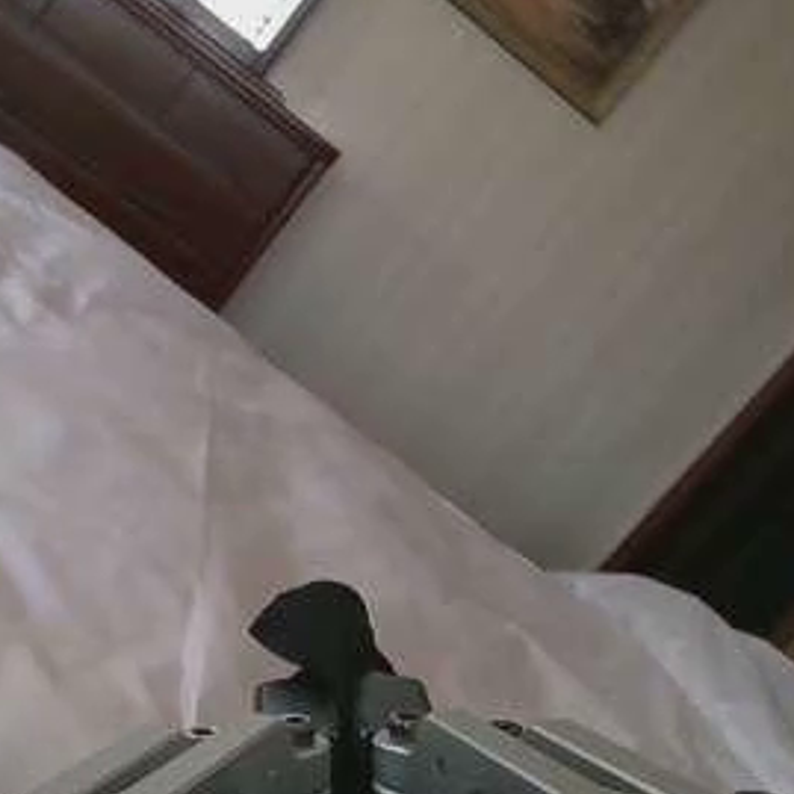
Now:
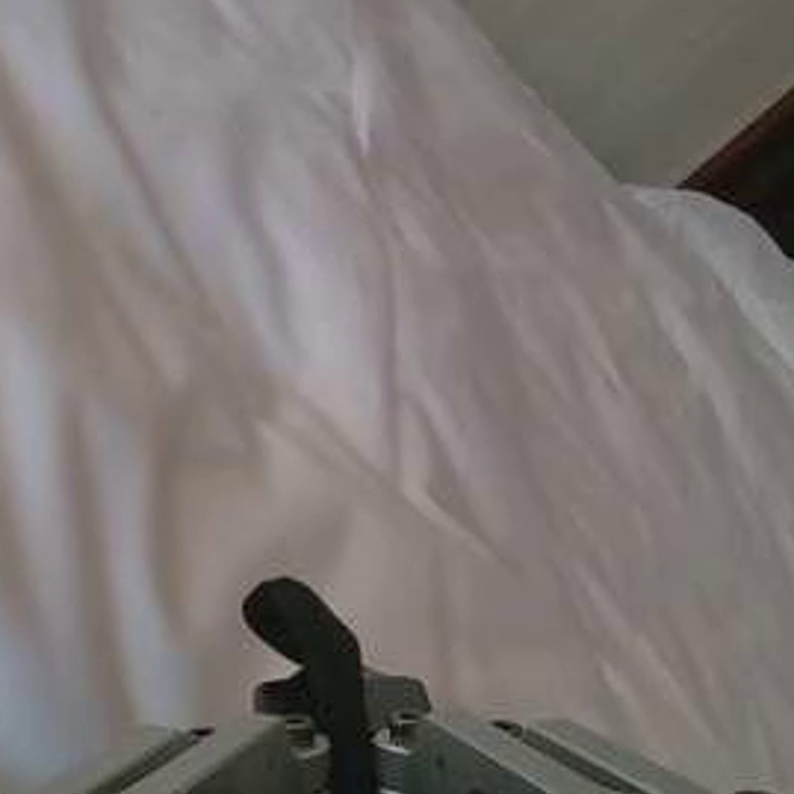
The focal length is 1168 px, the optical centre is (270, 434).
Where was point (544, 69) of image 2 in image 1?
[480, 433]
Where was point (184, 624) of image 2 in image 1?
out of view
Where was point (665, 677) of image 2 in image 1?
out of view
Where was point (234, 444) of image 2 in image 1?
out of view
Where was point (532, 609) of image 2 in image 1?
out of view
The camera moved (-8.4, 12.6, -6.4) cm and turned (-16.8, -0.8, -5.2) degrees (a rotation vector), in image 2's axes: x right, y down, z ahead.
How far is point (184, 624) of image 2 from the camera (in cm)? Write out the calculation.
In image 1: out of view, so can't triangulate
Depth by eye ≈ 25.4 cm
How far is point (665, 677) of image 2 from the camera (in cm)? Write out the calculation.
In image 1: out of view, so can't triangulate
Depth by eye ≈ 44.8 cm
